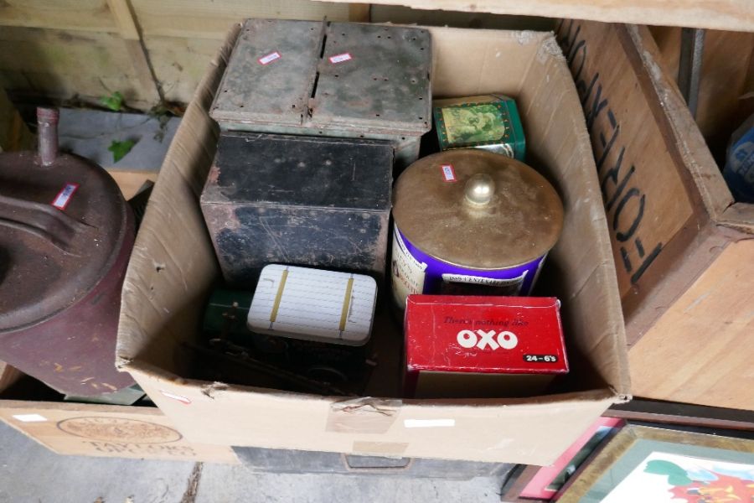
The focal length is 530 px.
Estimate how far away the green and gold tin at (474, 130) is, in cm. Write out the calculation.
Endpoints: (434, 128), (523, 128)
Real size ≈ 19.3 cm
Apparent size = 523 − 434 = 89 px
Depth = focal length × real size / apparent size = 530 × 19.3 / 89 = 114.9 cm
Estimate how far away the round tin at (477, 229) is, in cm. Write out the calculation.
Endpoints: (393, 227), (562, 227)
Real size ≈ 29.9 cm
Apparent size = 562 − 393 = 169 px
Depth = focal length × real size / apparent size = 530 × 29.9 / 169 = 93.8 cm
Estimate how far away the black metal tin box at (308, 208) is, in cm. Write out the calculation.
Endpoints: (199, 203), (391, 203)
Real size ≈ 35.5 cm
Apparent size = 391 − 199 = 192 px
Depth = focal length × real size / apparent size = 530 × 35.5 / 192 = 98.0 cm
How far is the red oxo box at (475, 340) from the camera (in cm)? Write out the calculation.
Endpoints: (403, 348), (566, 348)
Real size ≈ 25.6 cm
Apparent size = 566 − 403 = 163 px
Depth = focal length × real size / apparent size = 530 × 25.6 / 163 = 83.2 cm
